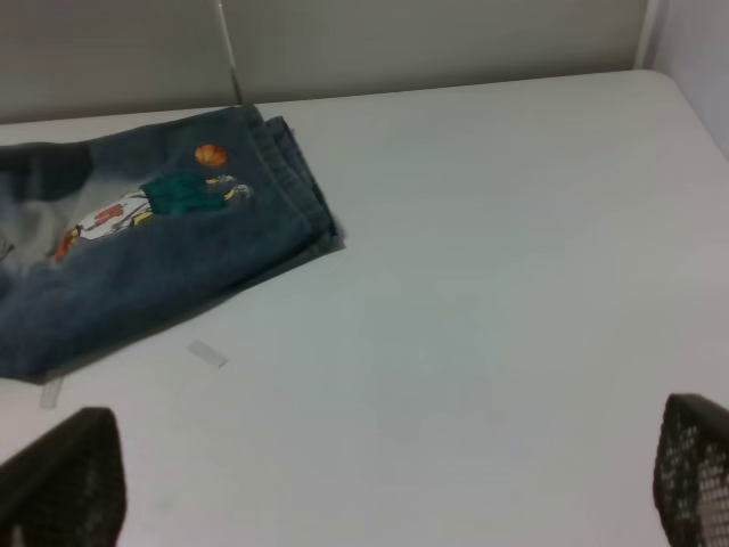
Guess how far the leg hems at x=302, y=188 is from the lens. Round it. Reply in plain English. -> Maybe 0.57m.
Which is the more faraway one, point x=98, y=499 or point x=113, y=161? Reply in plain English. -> Point x=113, y=161 is more distant.
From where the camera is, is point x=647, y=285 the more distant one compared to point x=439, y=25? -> No
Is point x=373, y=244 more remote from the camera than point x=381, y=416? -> Yes
